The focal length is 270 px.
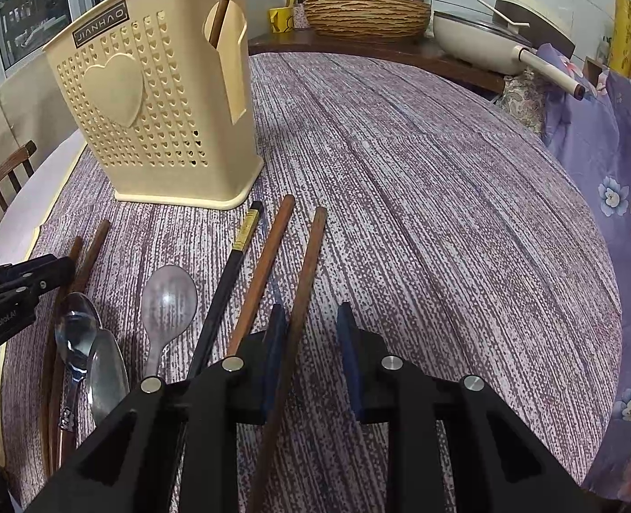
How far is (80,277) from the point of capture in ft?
0.46

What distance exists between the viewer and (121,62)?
8.8 centimetres

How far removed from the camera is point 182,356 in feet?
0.39

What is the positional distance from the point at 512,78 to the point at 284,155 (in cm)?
65.8

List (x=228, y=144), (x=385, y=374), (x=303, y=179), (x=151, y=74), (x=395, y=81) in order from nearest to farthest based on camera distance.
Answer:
(x=385, y=374)
(x=151, y=74)
(x=228, y=144)
(x=303, y=179)
(x=395, y=81)

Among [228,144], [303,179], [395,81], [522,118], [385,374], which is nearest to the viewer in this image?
[385,374]

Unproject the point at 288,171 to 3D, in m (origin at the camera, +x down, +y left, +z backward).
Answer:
(-0.063, 0.020, -0.198)

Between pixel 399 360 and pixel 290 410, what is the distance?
0.188 feet

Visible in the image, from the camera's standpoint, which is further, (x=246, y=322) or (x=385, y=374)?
(x=246, y=322)

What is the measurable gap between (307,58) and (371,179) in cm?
39.7

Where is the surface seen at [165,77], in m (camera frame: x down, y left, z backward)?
(-0.089, 0.075, -0.100)

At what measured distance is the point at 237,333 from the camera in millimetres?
123

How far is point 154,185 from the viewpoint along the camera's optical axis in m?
0.17

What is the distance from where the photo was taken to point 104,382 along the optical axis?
88 millimetres

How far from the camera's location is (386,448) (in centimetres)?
9.2

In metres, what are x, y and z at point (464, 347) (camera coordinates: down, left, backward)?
(0.046, -0.074, -0.117)

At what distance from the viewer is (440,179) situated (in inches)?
7.55

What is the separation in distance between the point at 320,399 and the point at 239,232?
10.1cm

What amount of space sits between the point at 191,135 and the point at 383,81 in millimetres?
320

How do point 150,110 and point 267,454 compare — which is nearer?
point 267,454

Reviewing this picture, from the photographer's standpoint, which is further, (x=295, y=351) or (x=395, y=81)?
(x=395, y=81)

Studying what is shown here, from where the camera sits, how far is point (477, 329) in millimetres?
121

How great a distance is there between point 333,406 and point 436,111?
319 mm
